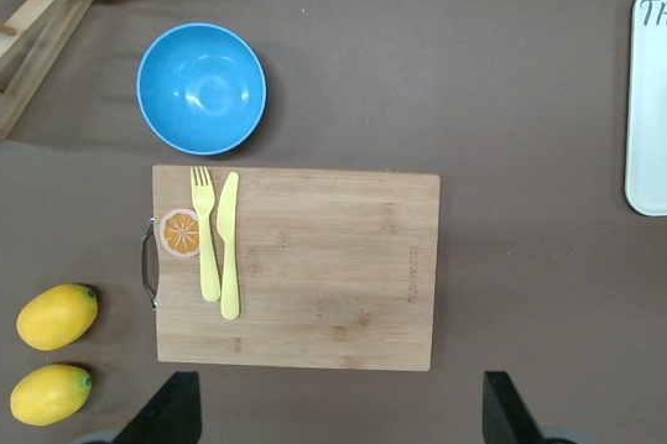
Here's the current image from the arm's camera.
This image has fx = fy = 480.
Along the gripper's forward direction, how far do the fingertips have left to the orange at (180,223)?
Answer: ~38.7 cm
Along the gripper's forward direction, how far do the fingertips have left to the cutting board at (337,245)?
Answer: ~39.2 cm
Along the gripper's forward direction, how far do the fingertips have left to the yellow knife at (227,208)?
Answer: ~38.7 cm
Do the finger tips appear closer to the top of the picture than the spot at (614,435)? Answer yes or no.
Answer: yes
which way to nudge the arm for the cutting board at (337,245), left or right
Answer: left
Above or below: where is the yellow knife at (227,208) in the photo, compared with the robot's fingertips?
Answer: above
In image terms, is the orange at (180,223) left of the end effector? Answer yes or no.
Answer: yes
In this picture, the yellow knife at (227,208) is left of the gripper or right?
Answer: left
